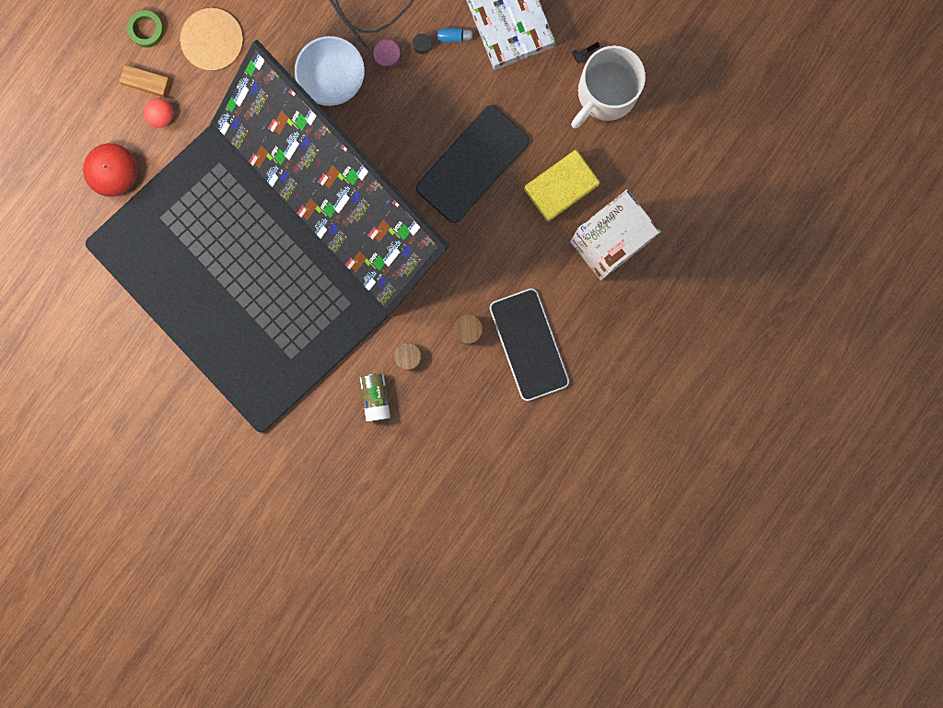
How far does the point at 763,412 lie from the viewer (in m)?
2.483

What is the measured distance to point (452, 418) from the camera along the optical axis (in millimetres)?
2482

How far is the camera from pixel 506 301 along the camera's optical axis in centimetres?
247.8

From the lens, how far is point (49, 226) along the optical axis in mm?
2490

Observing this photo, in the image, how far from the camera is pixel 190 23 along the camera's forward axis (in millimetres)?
2493

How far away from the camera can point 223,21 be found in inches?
98.16

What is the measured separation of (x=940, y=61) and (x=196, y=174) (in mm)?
1029

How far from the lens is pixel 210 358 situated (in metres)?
2.473

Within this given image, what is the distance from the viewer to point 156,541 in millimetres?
2478

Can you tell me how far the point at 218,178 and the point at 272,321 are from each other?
0.208 m

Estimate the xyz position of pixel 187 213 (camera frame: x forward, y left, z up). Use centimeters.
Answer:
(247.7, 38.6, 19.1)

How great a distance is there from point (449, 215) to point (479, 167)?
0.252 feet

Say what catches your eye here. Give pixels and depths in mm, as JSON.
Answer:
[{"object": "cylinder", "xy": [468, 329], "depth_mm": 2450}, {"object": "block", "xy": [145, 80], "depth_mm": 2473}]

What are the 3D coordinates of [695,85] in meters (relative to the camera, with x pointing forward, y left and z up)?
(2.495, -0.307, 0.368)

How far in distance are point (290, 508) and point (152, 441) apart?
0.209 m
